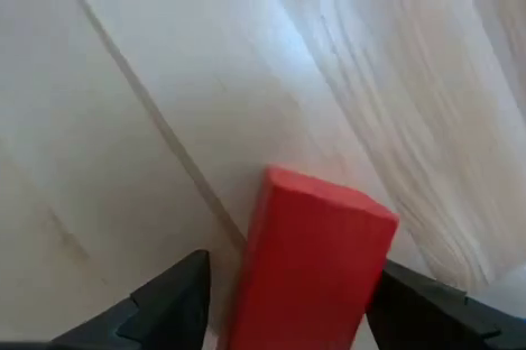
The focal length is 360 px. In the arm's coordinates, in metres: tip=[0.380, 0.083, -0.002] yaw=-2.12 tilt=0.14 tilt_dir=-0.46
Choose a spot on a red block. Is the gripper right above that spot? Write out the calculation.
Red block: pixel (310, 281)
Where the gripper would land: (290, 265)
Offset right in the image ≈ 0.003 m
Offset up in the image ≈ 0.007 m, ignoring height (the point only appears below the landing spot because of the viewpoint)
Image right, in the arm's axes = (cos(yaw), sin(yaw)) = (cos(-2.12), sin(-2.12)) = (-0.522, -0.853)
Image up, in the arm's axes = (-sin(yaw), cos(yaw)) = (0.853, -0.522)
Move = offset right * image right + offset up * image up = 0.003 * (-0.522, -0.853) + 0.007 * (0.853, -0.522) = (0.004, -0.006) m
Target = tip + move = (0.380, 0.083) + (0.004, -0.006) = (0.384, 0.077) m
Distance to move = sqrt(0.004^2 + (-0.006)^2) = 0.007 m
Lined up (within 0.02 m)? 0.007 < 0.02, so yes
